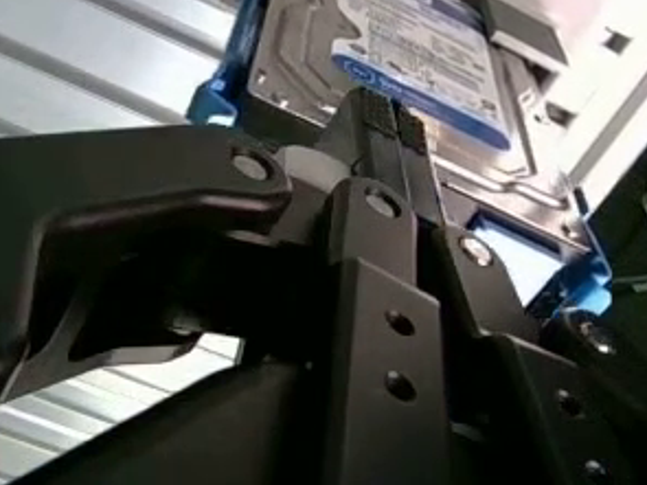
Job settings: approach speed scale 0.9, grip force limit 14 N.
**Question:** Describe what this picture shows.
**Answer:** A black robotic gripper reaches toward a hard disk drive with a white and blue label, set in a blue frame, with a pale ribbed surface to the left.

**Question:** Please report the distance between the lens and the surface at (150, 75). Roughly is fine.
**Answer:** Its depth is about 376 mm.

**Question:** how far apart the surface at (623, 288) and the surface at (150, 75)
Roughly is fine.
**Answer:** ~1215 mm

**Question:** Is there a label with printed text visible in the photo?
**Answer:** Yes, there is a printed label in the upper part of the photo.

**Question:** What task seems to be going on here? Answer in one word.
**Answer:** Grasping

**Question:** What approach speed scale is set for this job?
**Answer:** A scale of 0.9

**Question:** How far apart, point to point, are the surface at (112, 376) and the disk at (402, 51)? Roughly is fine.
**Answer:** 291 mm or so.

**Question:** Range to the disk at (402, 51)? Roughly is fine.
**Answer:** Depth: 267 mm.

